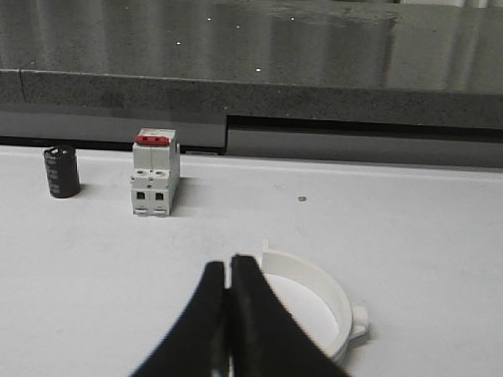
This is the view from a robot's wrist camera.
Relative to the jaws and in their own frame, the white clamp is 8.1 cm to the right, 14.6 cm down and 18.3 cm forward.
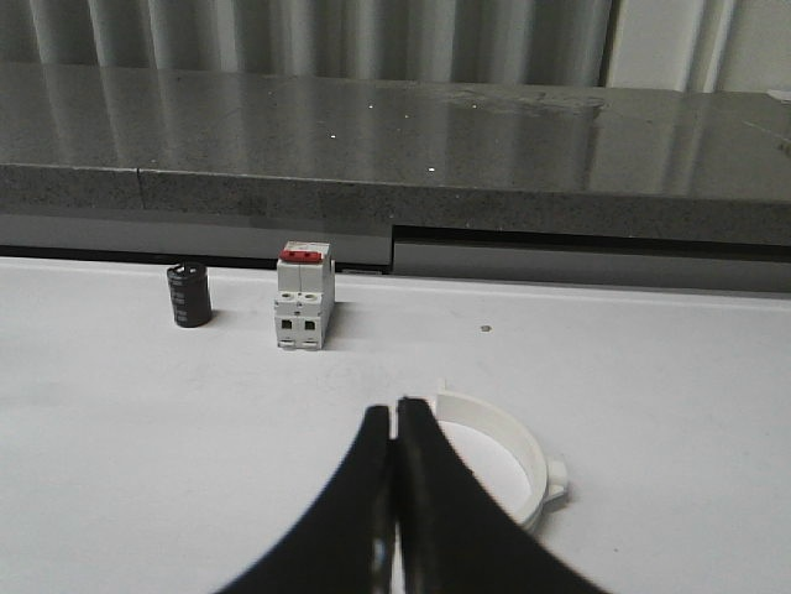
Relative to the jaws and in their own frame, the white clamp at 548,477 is 8.3 cm to the right, 15.0 cm down and 18.4 cm forward.
